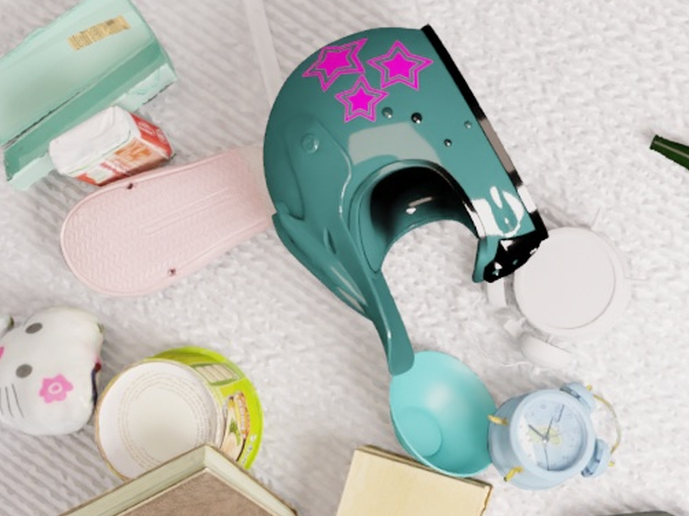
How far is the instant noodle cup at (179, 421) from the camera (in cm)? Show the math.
Edge pixels: (94, 418), (264, 419)
Actual size across the view ≈ 15.4 cm
Size in the image = √((264 - 94)² + (419 - 418)²) = 170 px
Focal length ≈ 1260 px
Distance from the camera = focal length × actual size / size in the image = 1260 × 15.4 / 170 = 114.1 cm
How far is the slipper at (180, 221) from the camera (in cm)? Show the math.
Edge pixels: (64, 259), (268, 194)
Actual size across the view ≈ 19.8 cm
Size in the image = √((268 - 64)² + (259 - 194)²) = 214 px
Distance from the camera = focal length × actual size / size in the image = 1260 × 19.8 / 214 = 116.6 cm
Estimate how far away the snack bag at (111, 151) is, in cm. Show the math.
Edge pixels: (55, 170), (159, 128)
Actual size across the view ≈ 10.2 cm
Size in the image = √((159 - 55)² + (170 - 128)²) = 112 px
Distance from the camera = focal length × actual size / size in the image = 1260 × 10.2 / 112 = 114.8 cm
